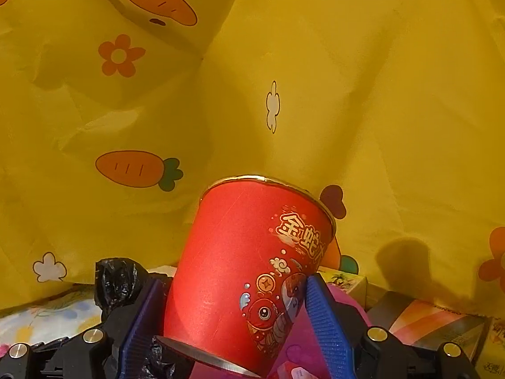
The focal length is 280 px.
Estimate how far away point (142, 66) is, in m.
0.43
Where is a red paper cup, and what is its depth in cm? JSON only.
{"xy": [261, 235], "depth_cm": 11.5}
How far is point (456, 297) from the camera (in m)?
0.23
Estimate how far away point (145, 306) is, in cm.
9.5
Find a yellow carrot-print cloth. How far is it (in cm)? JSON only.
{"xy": [70, 80], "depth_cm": 41.1}
